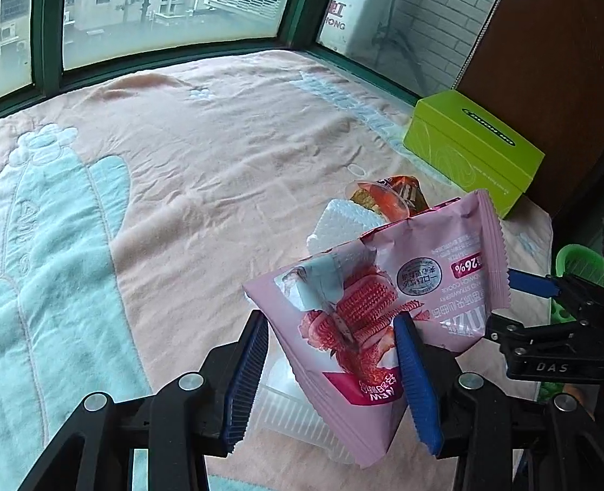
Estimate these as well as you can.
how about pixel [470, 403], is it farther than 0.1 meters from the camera no
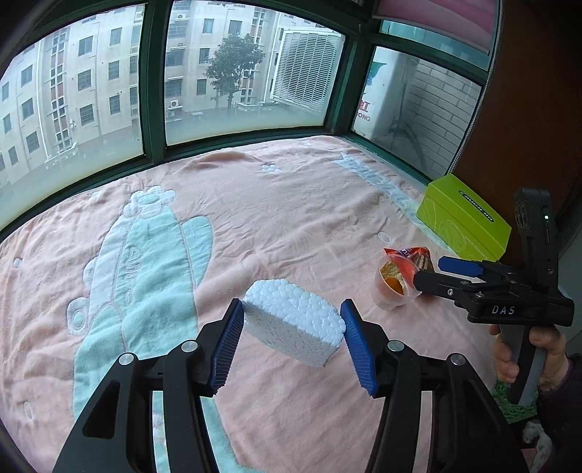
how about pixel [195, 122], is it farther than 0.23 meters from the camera yes
